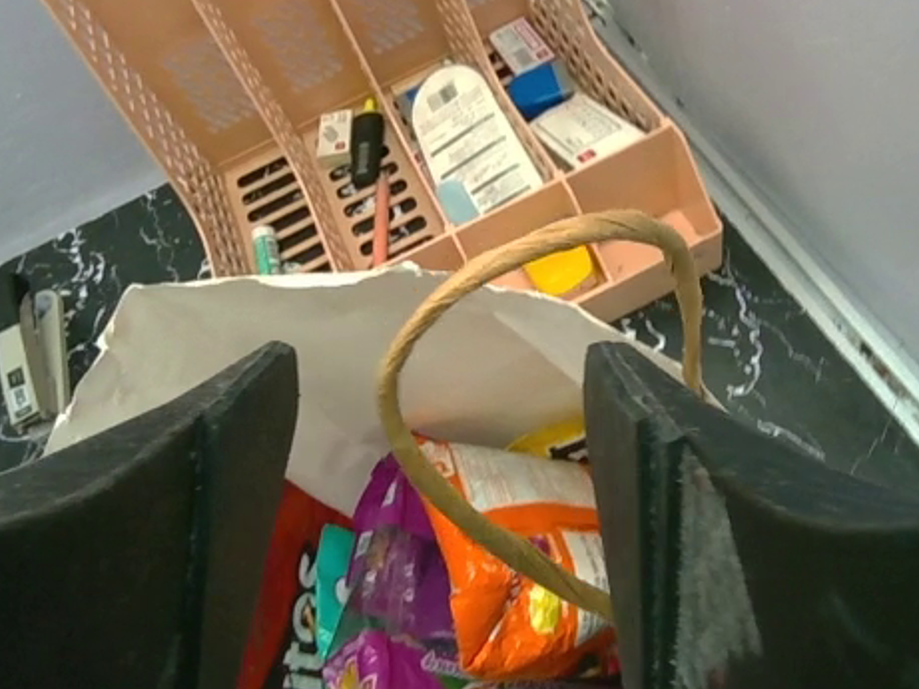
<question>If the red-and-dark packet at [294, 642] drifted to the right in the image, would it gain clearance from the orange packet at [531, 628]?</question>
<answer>no</answer>
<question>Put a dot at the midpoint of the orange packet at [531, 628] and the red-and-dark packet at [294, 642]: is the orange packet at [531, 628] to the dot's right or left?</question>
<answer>right</answer>
